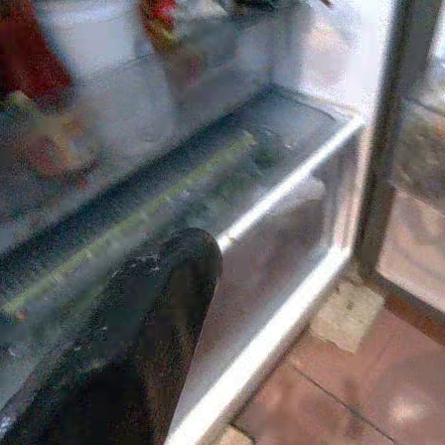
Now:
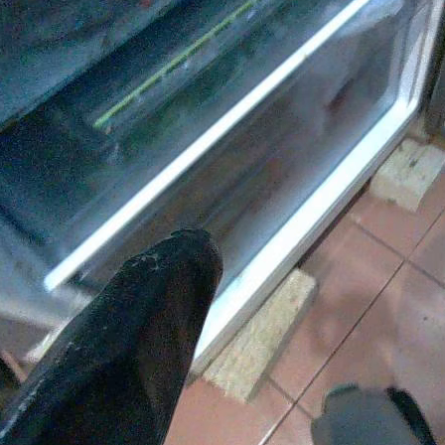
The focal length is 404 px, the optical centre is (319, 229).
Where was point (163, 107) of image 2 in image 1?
[85, 289]
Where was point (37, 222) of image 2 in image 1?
out of view
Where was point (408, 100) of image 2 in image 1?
[342, 248]
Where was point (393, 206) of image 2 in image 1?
[333, 349]
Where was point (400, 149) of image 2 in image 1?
[338, 291]
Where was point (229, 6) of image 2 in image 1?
[163, 188]
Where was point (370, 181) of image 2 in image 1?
[310, 324]
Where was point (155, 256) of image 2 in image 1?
on the gripper
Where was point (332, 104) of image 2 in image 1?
[265, 264]
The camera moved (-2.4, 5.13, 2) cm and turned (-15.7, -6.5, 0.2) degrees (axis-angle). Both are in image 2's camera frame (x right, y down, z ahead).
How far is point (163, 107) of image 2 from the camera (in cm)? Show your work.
Same point in image 1: (85, 289)
Lens distortion: small
With the camera's turn undone = (85, 289) rotated by (15.7, 6.5, -0.2) degrees = (143, 178)
Shift in y = 178 - 107 = 71 px
Pixels from centre = 178 - 229 = -51 px
Depth = (focal length * move down - pixels from centre * move ahead) / shift = (404 * 5.13 - (-51) * 2) / 71 = (2072.52 - (-102)) / 71 = 2174.52 / 71 = 30.6 cm
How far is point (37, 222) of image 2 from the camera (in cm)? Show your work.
Same point in image 1: out of view, so can't triangulate
Depth ~ 26.5 cm
